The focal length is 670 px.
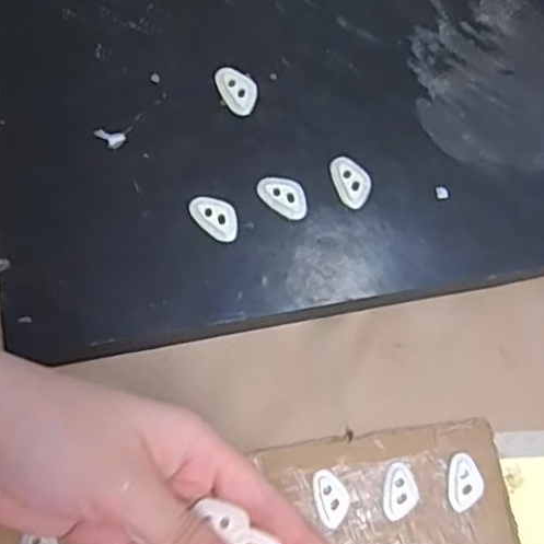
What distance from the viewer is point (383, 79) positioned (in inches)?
13.44

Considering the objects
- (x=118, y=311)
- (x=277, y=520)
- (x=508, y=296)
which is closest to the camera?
(x=277, y=520)

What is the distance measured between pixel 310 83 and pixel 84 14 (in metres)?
0.119

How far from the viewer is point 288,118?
0.334 meters

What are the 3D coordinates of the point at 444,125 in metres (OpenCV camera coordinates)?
(0.086, -0.073, 0.339)

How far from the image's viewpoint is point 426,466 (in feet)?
1.050

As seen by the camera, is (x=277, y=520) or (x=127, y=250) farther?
(x=127, y=250)

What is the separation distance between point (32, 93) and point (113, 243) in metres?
0.087

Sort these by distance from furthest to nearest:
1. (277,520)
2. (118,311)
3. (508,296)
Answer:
(508,296)
(118,311)
(277,520)

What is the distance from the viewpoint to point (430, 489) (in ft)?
1.040

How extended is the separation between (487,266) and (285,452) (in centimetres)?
13.2

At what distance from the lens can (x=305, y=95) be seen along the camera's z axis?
33.9 centimetres

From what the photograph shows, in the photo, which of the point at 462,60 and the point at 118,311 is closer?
the point at 118,311

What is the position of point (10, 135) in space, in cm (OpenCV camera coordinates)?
(-12.8, -6.7, 32.5)

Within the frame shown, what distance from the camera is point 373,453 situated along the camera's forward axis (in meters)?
0.320

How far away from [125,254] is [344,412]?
13.0cm

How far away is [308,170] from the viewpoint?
12.94 inches

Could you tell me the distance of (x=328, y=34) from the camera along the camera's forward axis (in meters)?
0.346

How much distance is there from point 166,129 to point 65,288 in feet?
0.303

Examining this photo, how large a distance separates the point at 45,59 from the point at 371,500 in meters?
0.267

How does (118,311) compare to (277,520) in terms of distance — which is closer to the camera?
(277,520)

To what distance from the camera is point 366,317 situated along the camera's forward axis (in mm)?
336

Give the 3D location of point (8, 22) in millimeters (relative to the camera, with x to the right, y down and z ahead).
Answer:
(-133, -125, 335)
